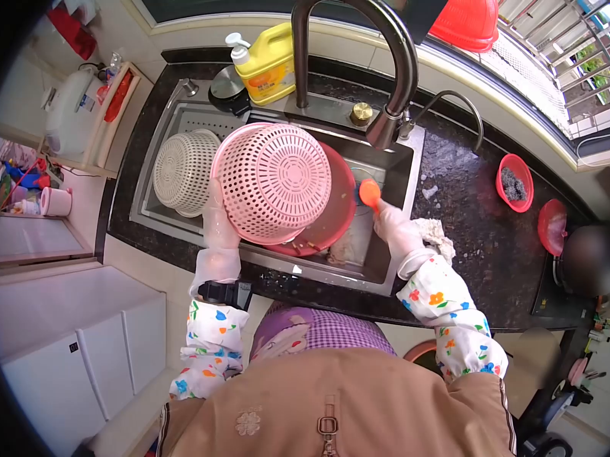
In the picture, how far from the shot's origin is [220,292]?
0.371m

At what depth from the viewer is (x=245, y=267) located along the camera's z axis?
534 mm

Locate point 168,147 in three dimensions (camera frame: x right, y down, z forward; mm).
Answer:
(-357, -205, 502)

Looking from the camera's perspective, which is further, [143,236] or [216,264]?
[143,236]

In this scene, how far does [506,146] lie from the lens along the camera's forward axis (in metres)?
0.477

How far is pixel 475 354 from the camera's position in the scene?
0.728ft

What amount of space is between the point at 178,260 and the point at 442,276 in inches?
23.60

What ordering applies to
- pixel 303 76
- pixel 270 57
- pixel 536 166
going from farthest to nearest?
pixel 536 166, pixel 303 76, pixel 270 57

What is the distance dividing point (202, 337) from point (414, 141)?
2.067 feet

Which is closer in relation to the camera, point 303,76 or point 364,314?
point 303,76

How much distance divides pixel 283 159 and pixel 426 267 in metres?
0.299

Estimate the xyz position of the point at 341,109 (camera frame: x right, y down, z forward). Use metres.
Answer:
(0.085, -0.298, 0.523)

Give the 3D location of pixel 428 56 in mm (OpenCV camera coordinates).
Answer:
(261, -385, 358)

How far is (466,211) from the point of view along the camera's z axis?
0.511 metres

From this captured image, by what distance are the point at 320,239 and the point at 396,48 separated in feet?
1.661

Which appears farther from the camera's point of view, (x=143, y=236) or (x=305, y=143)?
(x=143, y=236)

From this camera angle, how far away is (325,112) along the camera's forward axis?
0.524 m

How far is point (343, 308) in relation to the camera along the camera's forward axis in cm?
52.9

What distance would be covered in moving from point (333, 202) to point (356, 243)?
18.0 cm

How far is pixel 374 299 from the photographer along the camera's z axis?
0.522m

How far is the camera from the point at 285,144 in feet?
1.223

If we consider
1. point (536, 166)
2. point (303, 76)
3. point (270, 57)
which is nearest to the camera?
point (270, 57)

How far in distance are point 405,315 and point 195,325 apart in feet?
1.551
